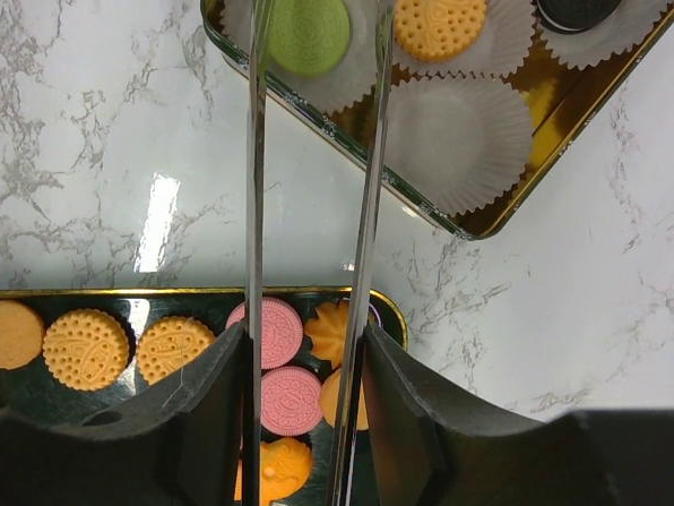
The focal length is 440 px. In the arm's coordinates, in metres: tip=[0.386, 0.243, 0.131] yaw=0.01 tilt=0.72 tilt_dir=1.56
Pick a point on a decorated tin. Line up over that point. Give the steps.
Decorated tin: at (544, 108)
Going straight down, the gripper lands at: (302, 285)
Offset right in the image ~ 0.122 m
Offset up in the image ~ 0.091 m
Image right, in the arm's axes = (cos(yaw), sin(yaw)) = (cos(0.01), sin(0.01)) = (1.000, 0.010)
Image up, in the arm's axes = (-sin(yaw), cos(yaw)) = (-0.010, 1.000)
Move = offset right * image right + offset up * image up = 0.122 * (1.000, 0.010) + 0.091 * (-0.010, 1.000) = (0.121, 0.092) m
New position = tip + move = (0.386, 0.243) + (0.121, 0.092) = (0.507, 0.335) m
Distance to move = sqrt(0.121**2 + 0.092**2) = 0.152 m
Lined up before the move (within 0.02 m)? 0.152 >= 0.02, so no
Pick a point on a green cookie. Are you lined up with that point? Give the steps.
Green cookie: at (310, 32)
Going straight down, the gripper lands at: (302, 285)
Offset right in the image ~ 0.005 m
Offset up in the image ~ 0.130 m
Image right, in the arm's axes = (cos(yaw), sin(yaw)) = (cos(0.01), sin(0.01)) = (1.000, 0.010)
Image up, in the arm's axes = (-sin(yaw), cos(yaw)) = (-0.010, 1.000)
Move = offset right * image right + offset up * image up = 0.005 * (1.000, 0.010) + 0.130 * (-0.010, 1.000) = (0.004, 0.130) m
New position = tip + move = (0.386, 0.243) + (0.004, 0.130) = (0.390, 0.373) m
Distance to move = sqrt(0.004**2 + 0.130**2) = 0.130 m
Lined up (within 0.02 m)? 0.130 >= 0.02, so no
